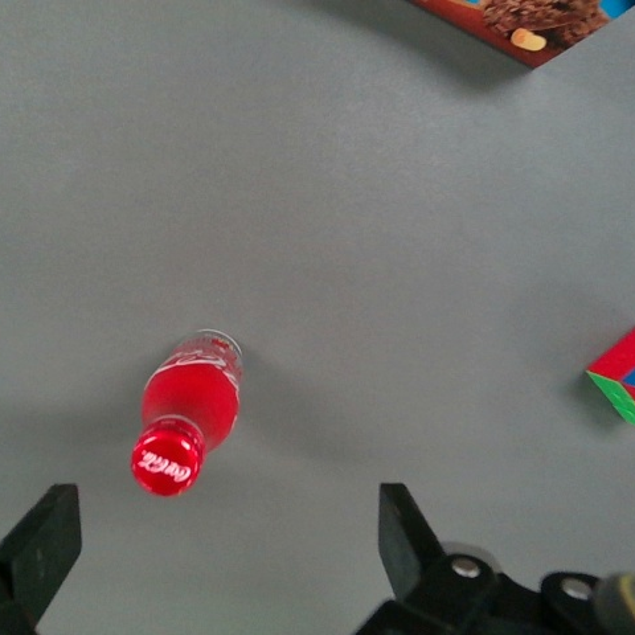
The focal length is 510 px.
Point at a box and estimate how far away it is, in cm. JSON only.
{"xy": [531, 29], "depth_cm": 33.2}
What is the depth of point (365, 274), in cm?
38.0
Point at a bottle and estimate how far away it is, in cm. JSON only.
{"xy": [189, 402], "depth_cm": 25.1}
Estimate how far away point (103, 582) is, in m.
0.401
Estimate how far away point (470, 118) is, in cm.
37.0
